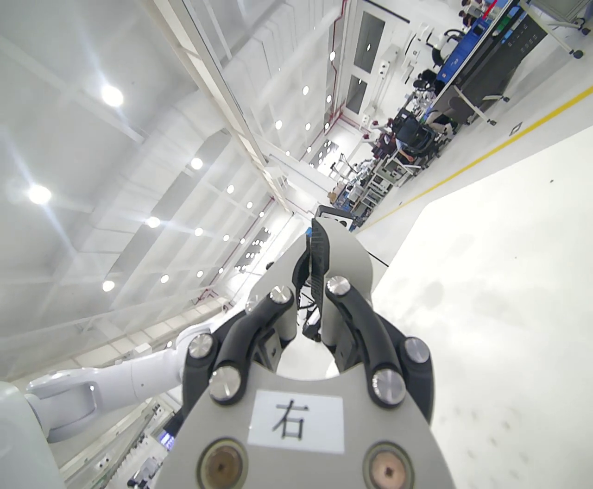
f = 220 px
depth of the spot at (506, 309) - 0.8 ft.
measured depth of the spot at (500, 426) - 0.5 ft.
range to the spot at (128, 161) - 10.8 ft.
depth to the spot at (255, 229) - 24.0 ft.
deeper of the spot at (71, 243) and the spot at (264, 247) - The spot at (264, 247).
distance between the spot at (128, 161) and the spot at (264, 247) - 14.9 ft.
